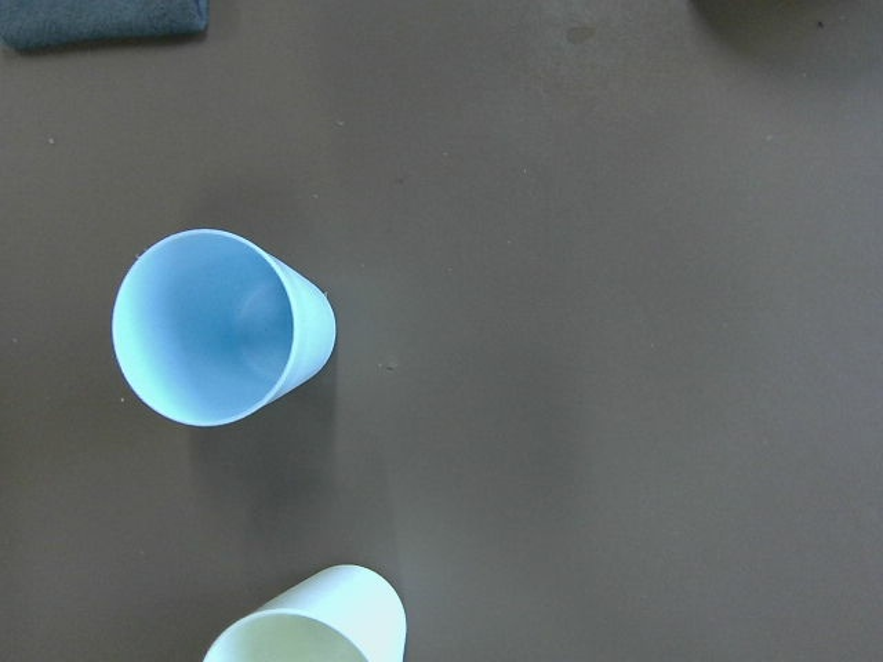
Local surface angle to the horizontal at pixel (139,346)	81°
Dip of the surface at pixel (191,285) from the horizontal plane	85°
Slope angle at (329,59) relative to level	0°
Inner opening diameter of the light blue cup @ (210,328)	7.2 centimetres
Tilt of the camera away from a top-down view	8°
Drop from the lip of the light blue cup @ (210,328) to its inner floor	8.1 centimetres
